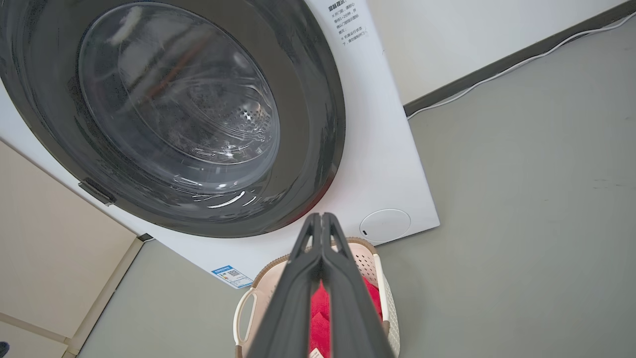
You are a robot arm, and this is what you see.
Q1. distance from camera to point column 198, row 213? Round it.
A1. 0.47 m.

Q2. Could you estimate how far point column 524, row 272 is from the camera? Round it.
A2. 0.41 m.

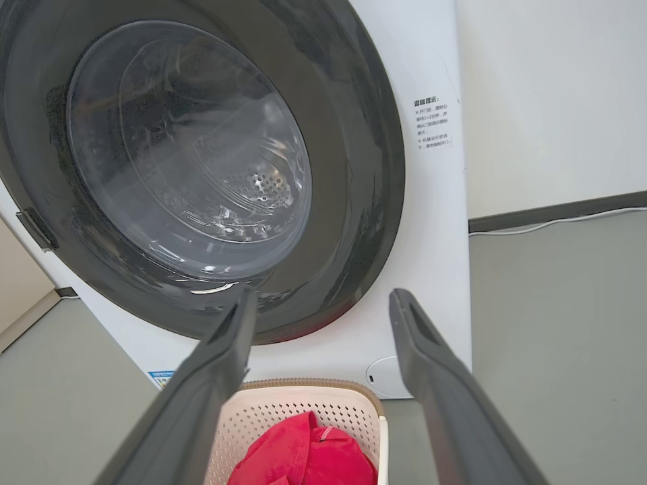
Q3. distance from camera to point column 124, row 320? Round it.
A3. 0.54 m.

Q4. Could you estimate how far point column 54, row 208 is from the camera? Round it.
A4. 0.40 m.

